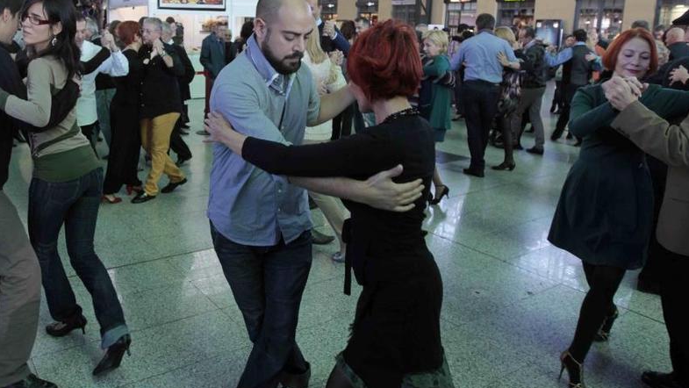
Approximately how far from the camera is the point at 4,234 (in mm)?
2405

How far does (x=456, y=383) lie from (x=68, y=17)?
2408 mm

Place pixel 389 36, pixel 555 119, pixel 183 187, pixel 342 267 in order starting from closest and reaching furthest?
pixel 389 36
pixel 342 267
pixel 183 187
pixel 555 119

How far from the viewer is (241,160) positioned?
6.85ft

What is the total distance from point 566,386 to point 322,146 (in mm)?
1949

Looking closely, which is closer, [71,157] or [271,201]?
[271,201]

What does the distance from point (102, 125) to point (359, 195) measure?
250 inches

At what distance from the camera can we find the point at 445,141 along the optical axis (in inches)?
367

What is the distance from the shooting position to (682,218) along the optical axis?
2.45 metres

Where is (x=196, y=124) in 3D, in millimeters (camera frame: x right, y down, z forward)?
(-2569, -1209, 10126)

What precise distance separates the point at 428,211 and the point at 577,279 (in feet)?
5.59

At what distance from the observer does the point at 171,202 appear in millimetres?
5590

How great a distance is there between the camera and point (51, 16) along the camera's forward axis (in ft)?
8.00

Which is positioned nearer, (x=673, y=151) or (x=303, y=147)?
(x=303, y=147)

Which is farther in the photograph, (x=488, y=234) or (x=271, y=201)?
(x=488, y=234)

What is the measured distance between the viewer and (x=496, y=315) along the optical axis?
3.54 meters

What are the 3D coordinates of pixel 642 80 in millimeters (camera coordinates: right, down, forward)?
(1490, -570, 2989)

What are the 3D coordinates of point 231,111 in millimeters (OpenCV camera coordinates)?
(-369, -267, 1906)

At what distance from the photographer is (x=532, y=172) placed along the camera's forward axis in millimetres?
7335

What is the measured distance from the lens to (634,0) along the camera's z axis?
22.5 metres

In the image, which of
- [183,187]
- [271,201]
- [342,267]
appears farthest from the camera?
[183,187]

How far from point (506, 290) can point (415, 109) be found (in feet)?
8.12

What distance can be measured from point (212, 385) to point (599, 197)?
1.97 metres
